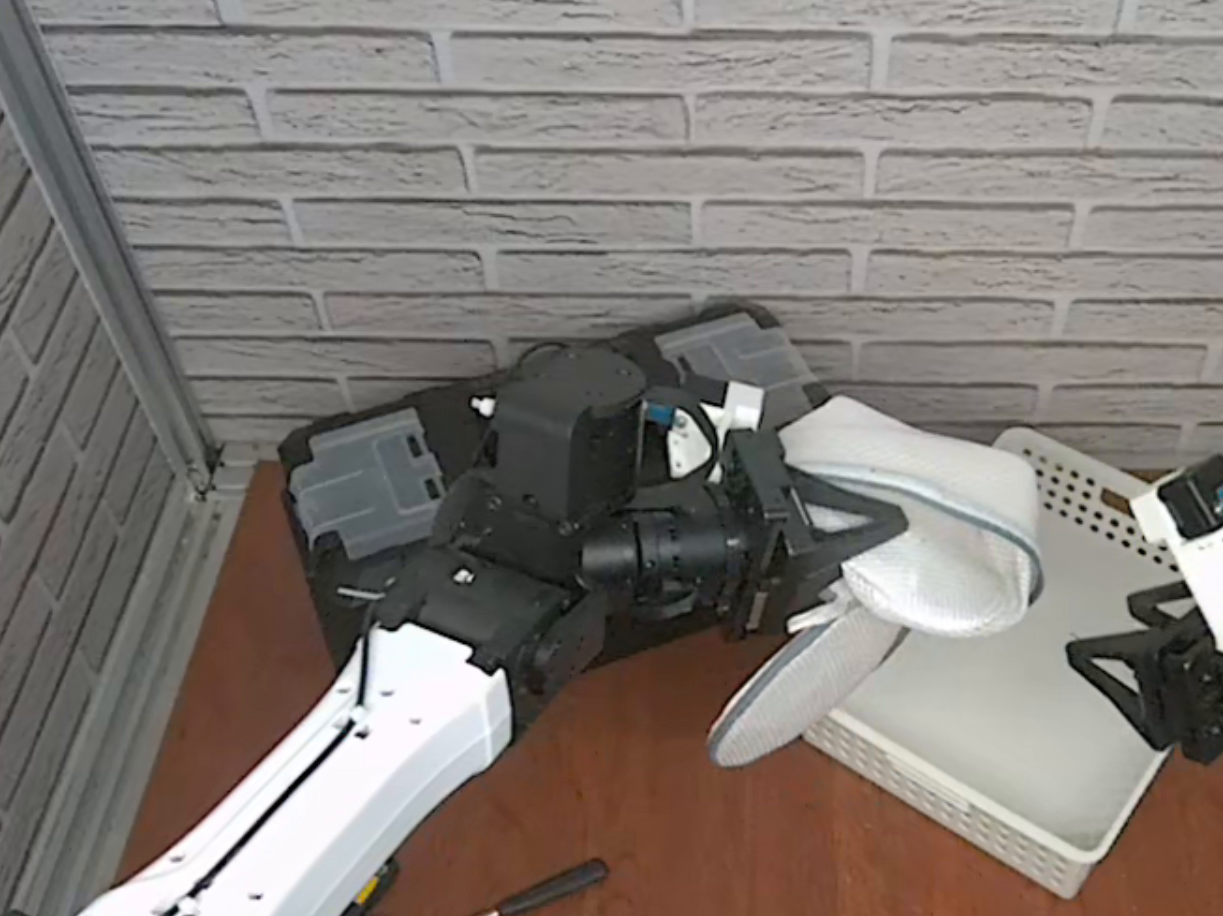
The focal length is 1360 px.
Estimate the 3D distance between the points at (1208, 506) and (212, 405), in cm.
92.5
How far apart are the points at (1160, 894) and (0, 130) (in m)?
0.99
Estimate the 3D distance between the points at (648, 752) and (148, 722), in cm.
40.1
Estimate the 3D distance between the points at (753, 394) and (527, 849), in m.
0.41
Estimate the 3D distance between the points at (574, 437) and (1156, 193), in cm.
66.1
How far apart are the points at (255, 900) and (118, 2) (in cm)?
75.1
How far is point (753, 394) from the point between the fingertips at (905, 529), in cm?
11.5
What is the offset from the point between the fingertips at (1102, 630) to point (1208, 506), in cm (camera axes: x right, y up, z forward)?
2.3, 6.3, -12.2
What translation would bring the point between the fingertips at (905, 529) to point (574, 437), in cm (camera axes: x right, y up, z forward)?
-15.6, 3.3, -14.7
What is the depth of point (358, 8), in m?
0.94
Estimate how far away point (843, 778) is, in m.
1.01
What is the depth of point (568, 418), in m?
0.58
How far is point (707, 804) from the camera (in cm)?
101.2
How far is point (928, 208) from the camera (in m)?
1.07
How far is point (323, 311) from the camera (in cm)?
115.1
